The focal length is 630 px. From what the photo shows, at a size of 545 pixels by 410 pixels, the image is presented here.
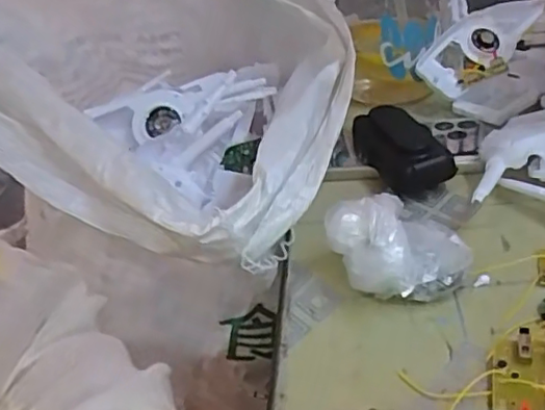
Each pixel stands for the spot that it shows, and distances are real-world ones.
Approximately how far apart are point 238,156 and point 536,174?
0.809 feet

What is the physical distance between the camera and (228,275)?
42.7cm

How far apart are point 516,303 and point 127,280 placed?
271mm

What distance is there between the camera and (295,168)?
40.0 cm

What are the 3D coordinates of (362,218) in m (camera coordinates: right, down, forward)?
(0.053, 0.007, 0.367)

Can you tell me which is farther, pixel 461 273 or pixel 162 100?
pixel 162 100

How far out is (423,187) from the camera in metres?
0.453

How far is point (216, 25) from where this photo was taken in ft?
2.044

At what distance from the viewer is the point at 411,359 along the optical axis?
338 millimetres

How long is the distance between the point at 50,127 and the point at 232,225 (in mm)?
147

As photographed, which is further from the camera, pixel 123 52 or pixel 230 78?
pixel 123 52

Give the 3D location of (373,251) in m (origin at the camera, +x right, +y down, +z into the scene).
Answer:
(0.057, 0.026, 0.356)

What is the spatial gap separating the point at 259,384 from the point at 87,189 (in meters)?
0.201

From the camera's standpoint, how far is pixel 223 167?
0.548 m

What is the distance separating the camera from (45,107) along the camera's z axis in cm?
42.4

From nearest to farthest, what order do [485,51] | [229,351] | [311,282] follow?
1. [311,282]
2. [229,351]
3. [485,51]

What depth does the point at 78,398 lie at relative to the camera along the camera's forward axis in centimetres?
27.0

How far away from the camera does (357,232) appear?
370 mm

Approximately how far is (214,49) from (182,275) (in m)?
0.288

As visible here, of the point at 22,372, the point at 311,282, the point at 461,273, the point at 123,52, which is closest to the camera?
the point at 22,372

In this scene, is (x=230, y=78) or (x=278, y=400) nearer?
(x=278, y=400)

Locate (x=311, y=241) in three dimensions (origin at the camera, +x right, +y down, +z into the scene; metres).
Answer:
(0.028, 0.025, 0.441)

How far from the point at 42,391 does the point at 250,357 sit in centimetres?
21.8
